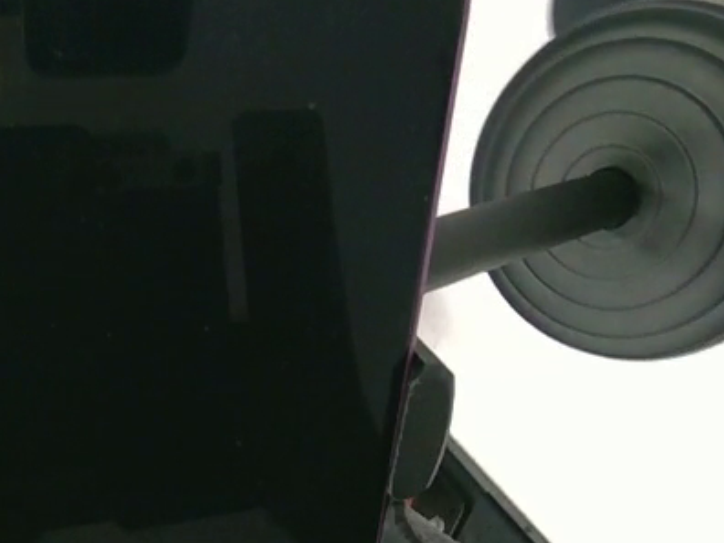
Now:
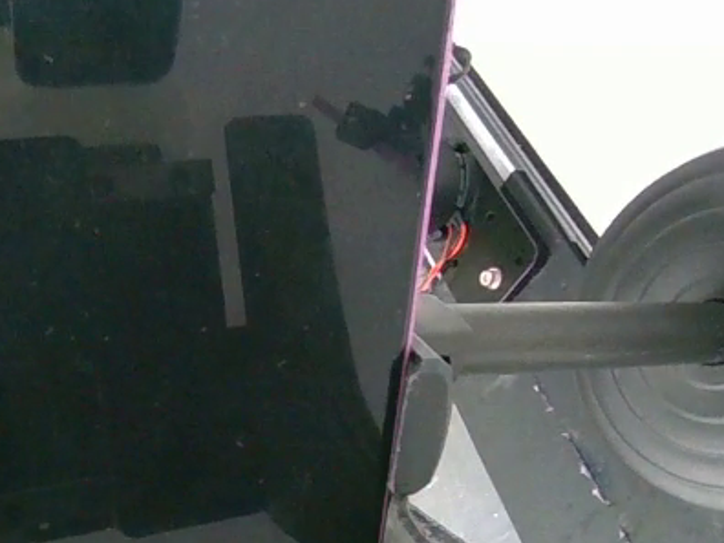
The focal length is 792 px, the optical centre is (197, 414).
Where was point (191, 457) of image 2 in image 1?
moved
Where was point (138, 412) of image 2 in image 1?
moved
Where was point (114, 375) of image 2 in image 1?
moved
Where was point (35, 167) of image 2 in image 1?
moved
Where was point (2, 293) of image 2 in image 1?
moved
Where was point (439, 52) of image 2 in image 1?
moved
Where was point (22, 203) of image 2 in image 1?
moved
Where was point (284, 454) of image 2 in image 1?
moved
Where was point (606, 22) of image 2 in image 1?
[471, 331]
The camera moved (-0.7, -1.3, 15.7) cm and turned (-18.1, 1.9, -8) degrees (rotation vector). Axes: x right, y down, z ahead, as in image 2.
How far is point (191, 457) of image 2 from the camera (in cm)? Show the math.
Same point in image 1: it moved, so can't triangulate
Depth by eye ≈ 12.8 cm
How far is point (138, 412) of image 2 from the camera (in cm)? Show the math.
Same point in image 1: it moved, so can't triangulate
Depth by eye ≈ 12.3 cm
